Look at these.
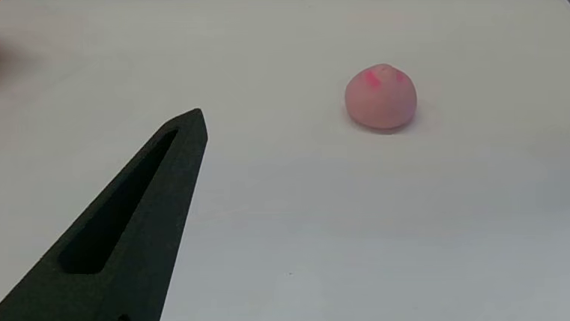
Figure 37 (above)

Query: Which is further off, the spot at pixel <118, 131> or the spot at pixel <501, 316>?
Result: the spot at pixel <118, 131>
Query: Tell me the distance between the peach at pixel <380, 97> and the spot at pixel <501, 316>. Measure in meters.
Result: approx. 0.193 metres
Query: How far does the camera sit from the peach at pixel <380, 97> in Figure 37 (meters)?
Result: approx. 0.392 metres
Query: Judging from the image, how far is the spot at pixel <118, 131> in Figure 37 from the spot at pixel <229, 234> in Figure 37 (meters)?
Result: approx. 0.168 metres
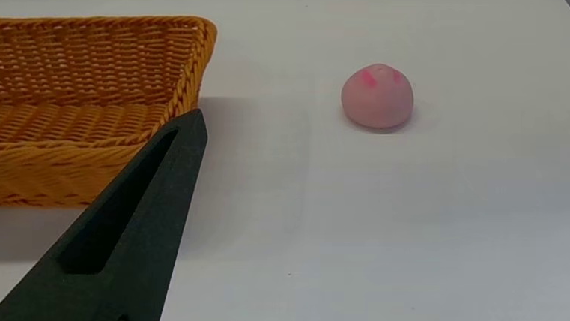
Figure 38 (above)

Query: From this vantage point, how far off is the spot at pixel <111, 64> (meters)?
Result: approx. 0.456 metres
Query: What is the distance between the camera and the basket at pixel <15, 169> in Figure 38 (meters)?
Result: approx. 0.328 metres
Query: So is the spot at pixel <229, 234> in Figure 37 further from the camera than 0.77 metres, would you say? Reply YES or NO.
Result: NO
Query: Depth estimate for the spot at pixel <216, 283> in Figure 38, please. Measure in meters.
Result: approx. 0.314 metres
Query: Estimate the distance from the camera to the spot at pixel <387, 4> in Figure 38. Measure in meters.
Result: approx. 0.608 metres
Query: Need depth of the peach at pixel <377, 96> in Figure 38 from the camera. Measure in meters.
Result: approx. 0.391 metres
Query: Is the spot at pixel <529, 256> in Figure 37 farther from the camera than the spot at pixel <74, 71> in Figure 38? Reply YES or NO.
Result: NO
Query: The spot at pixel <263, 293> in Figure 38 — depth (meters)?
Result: approx. 0.305 metres
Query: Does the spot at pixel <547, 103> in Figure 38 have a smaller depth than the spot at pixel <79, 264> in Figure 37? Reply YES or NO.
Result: NO
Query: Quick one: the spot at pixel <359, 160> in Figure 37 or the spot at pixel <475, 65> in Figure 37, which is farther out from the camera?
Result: the spot at pixel <475, 65> in Figure 37
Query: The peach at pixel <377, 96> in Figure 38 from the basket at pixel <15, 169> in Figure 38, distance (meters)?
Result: approx. 0.260 metres
